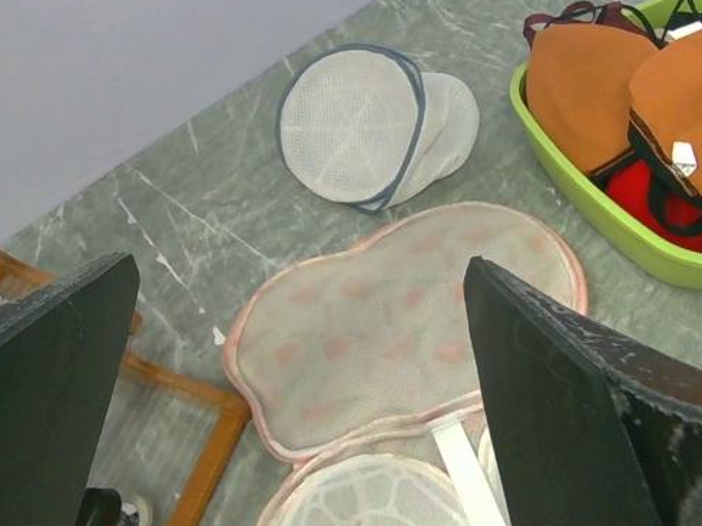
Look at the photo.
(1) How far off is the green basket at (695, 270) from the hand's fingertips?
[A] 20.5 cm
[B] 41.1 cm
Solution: [B]
